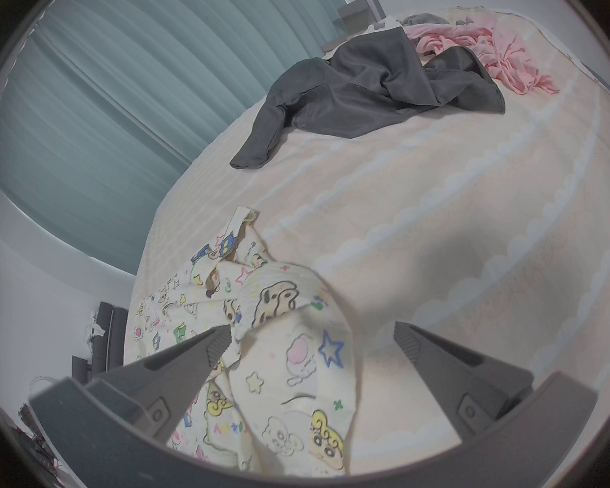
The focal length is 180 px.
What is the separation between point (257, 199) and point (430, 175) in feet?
0.786

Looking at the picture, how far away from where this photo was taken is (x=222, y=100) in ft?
3.022

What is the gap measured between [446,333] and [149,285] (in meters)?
0.696

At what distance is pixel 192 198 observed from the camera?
21.13 inches

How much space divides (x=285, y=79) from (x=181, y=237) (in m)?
0.463

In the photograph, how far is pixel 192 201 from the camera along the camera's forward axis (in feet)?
1.690

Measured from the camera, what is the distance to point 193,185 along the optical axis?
61.8 cm

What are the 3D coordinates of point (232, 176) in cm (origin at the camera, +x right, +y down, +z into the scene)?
(-17.9, -16.5, 39.8)

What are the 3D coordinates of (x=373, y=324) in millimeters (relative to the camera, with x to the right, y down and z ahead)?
(50, 59, 118)

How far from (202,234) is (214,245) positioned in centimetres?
11.2

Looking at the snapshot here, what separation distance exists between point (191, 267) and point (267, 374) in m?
0.216

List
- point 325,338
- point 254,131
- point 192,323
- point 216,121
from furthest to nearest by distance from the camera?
1. point 216,121
2. point 254,131
3. point 192,323
4. point 325,338

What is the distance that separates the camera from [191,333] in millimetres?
216

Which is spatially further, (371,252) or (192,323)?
(192,323)

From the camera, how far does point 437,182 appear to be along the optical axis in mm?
132

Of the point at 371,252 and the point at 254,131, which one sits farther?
the point at 254,131

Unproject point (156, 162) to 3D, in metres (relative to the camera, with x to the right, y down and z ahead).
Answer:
(-1.130, -0.610, 1.022)

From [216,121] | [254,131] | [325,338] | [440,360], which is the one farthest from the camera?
[216,121]

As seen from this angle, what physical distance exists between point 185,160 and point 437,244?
1.562m

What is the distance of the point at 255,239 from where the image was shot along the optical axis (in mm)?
220

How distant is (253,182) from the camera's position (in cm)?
31.4

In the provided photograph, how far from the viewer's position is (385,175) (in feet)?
0.546

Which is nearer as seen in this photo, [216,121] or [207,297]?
[207,297]
